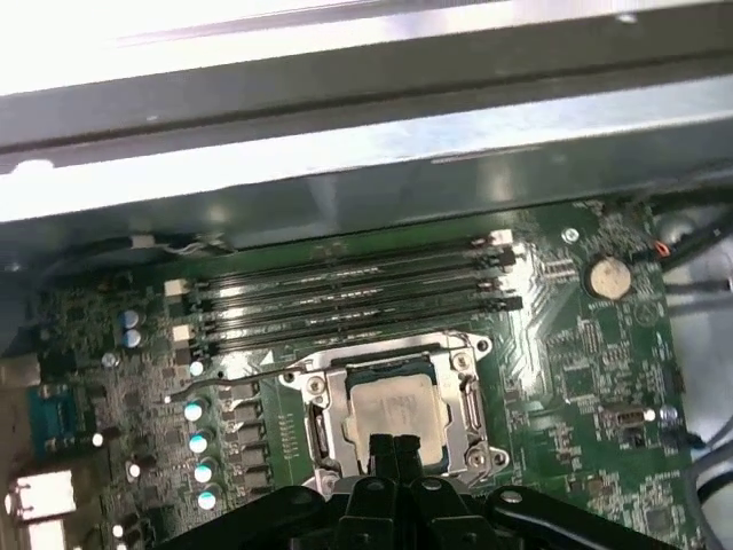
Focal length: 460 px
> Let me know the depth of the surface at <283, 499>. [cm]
10.7 cm
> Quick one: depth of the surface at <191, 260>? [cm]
21.4 cm
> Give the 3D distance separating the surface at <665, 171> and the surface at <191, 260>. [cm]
21.0 cm
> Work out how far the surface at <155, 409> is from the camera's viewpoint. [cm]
21.4 cm
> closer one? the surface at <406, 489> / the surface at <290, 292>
the surface at <406, 489>
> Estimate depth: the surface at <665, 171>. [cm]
18.5 cm
